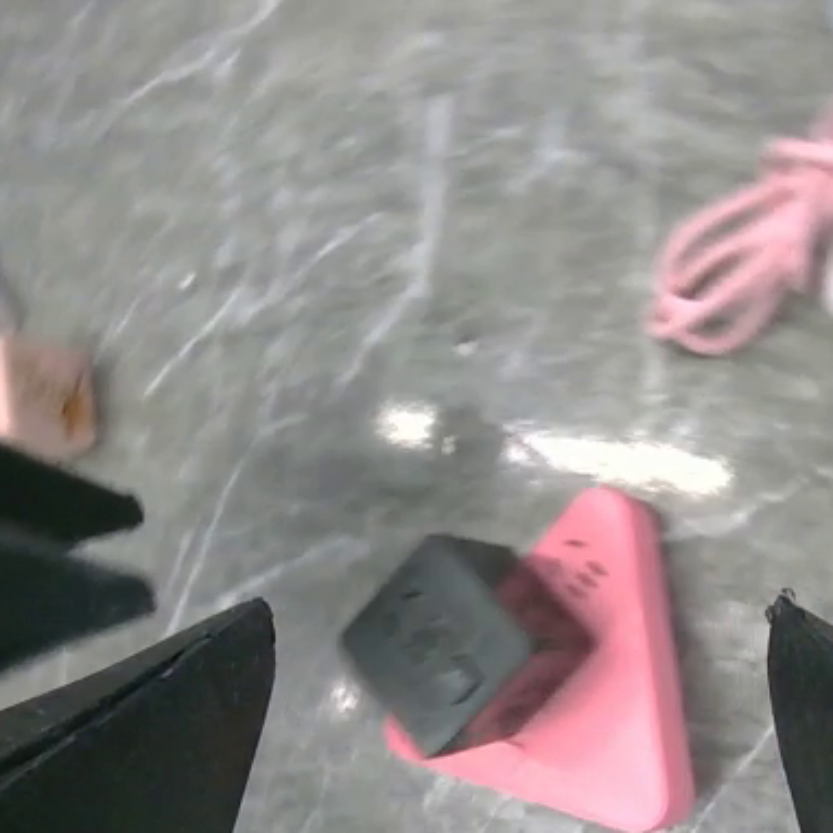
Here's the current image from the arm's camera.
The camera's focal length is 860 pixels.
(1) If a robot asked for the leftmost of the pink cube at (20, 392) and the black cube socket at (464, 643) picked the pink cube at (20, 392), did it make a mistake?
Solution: no
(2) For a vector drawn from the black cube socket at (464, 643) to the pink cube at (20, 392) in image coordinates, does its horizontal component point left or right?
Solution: left
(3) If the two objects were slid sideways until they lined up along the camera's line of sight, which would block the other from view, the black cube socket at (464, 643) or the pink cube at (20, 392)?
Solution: the black cube socket
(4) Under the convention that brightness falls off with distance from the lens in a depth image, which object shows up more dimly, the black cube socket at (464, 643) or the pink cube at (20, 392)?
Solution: the pink cube
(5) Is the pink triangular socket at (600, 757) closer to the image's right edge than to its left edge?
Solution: yes
